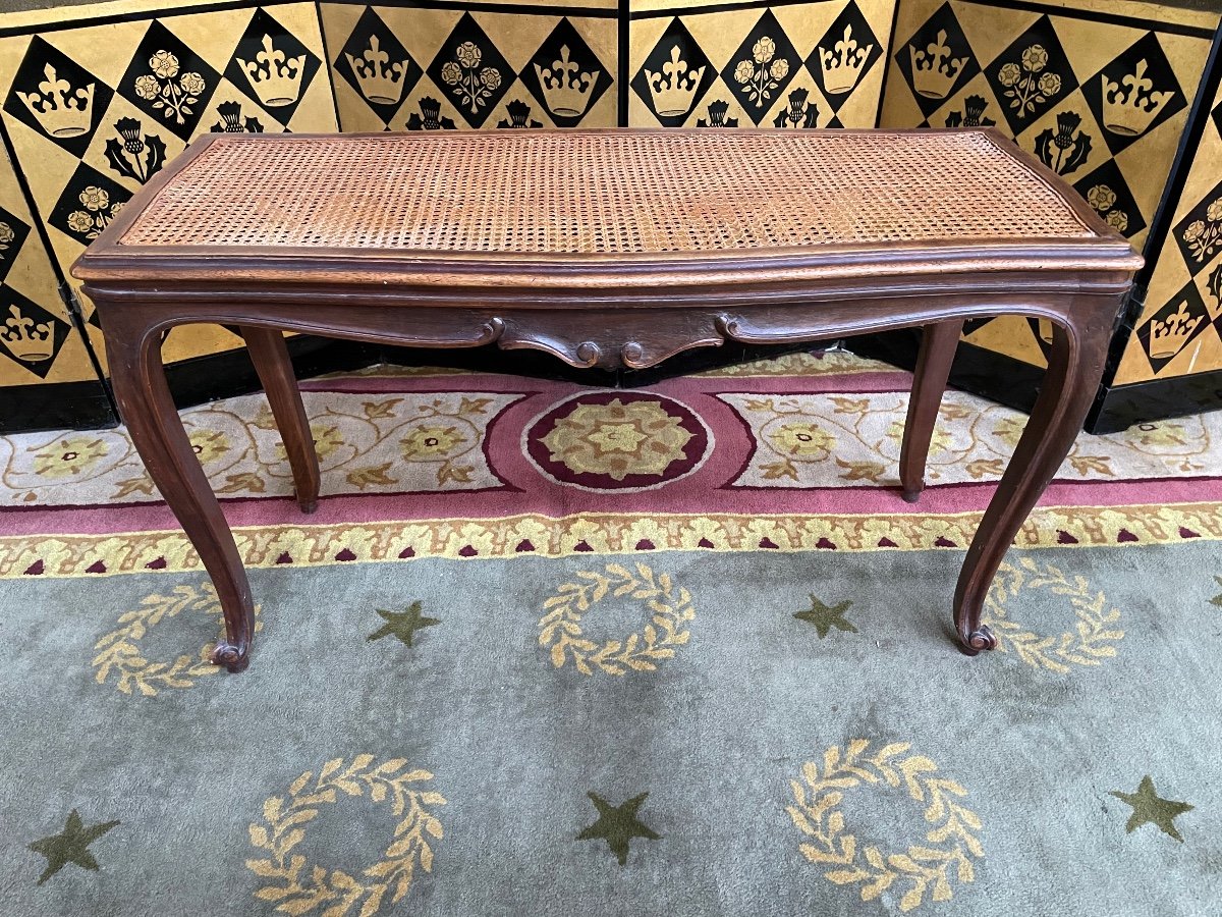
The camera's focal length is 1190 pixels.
The depth of the woven cane panel @ (x=599, y=191) is 1.2 m.
The depth of the cabriole leg @ (x=178, y=476) is 1.3 m.
The depth of pixel (x=324, y=755) is 1.3 m.
The depth of pixel (x=757, y=263) is 1.1 m.
The depth of pixel (x=148, y=240) is 1.1 m.
The depth of pixel (x=640, y=549) is 1.6 m.
The segment joining the cabriole leg @ (x=178, y=476) and the woven cane panel @ (x=599, y=191) has a length of 0.5 m.
